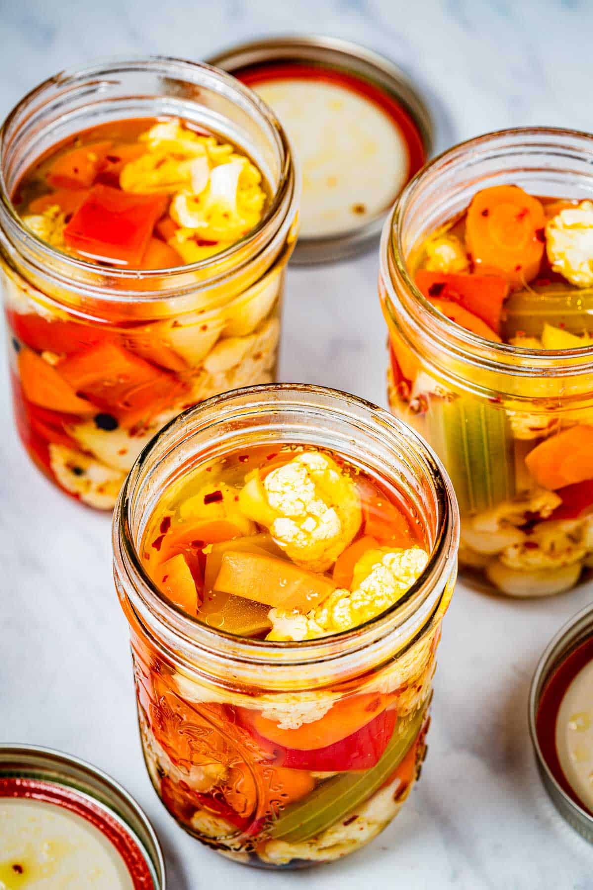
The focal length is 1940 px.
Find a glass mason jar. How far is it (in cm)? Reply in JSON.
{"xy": [283, 672], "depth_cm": 48.1}
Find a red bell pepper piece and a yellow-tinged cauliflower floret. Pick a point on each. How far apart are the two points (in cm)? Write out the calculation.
Red bell pepper piece: at (334, 753), depth ≈ 50.5 cm
Yellow-tinged cauliflower floret: at (356, 602), depth ≈ 50.4 cm
Offset in the image plane ≈ 4.0 cm
Depth offset = 50.5 − 50.4 = 0.1 cm
Distance = √(offset in the image plane² + depth offset²) = √(4.0² + 0.1²) = 4.0 cm
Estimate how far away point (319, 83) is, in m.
0.76
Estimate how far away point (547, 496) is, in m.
0.58
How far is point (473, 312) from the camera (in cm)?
58.8
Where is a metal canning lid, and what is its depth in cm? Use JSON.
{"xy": [339, 133], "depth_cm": 74.8}
